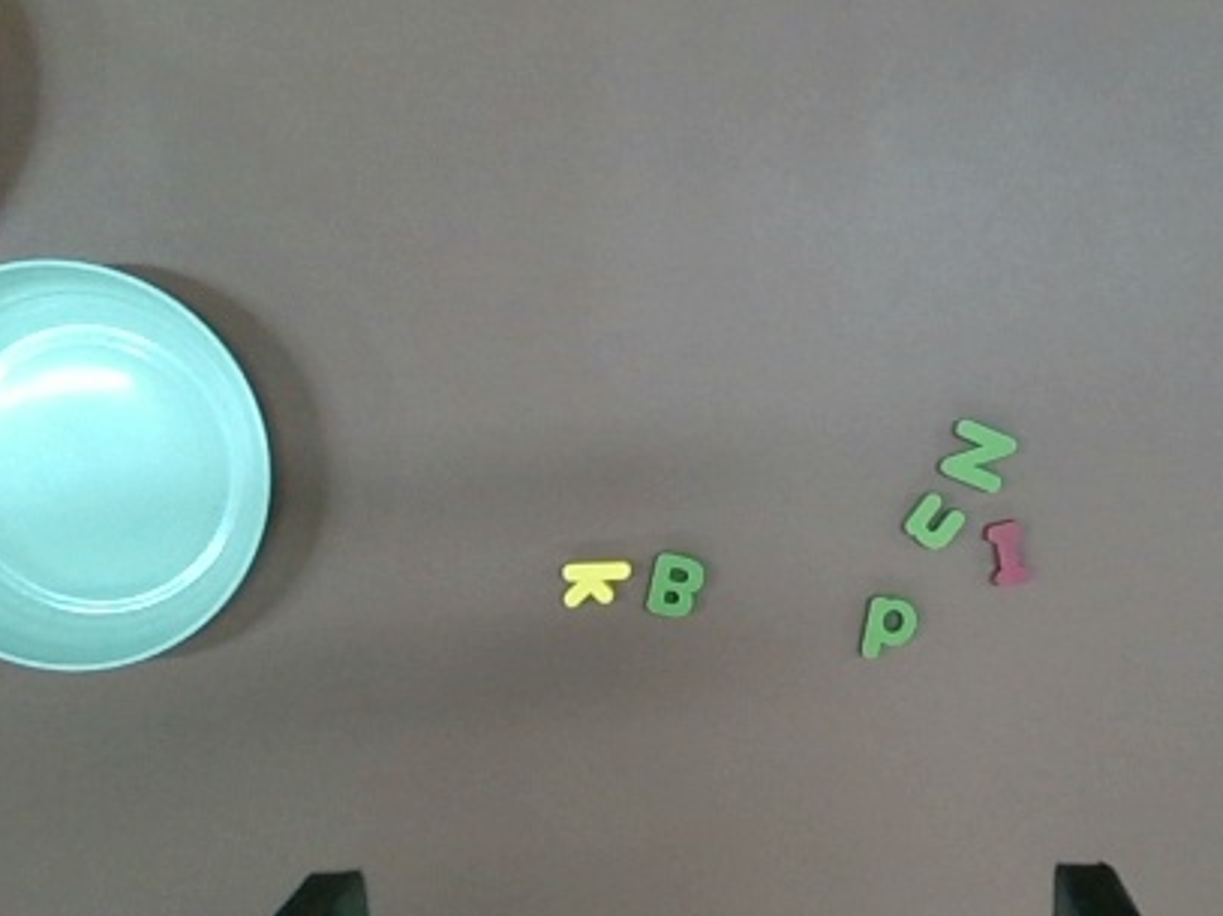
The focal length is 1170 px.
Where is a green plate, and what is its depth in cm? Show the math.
Position in the image: (58, 442)
Endpoints: (60, 262), (60, 668)
Size in pixels = 668 - 262 = 406 px
Actual size ≈ 19.7 cm
Depth = focal length · actual size / size in pixels = 1170 · 19.7 / 406 = 56.8 cm
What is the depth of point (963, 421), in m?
0.58
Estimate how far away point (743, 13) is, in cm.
55.7
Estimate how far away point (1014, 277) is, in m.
0.57
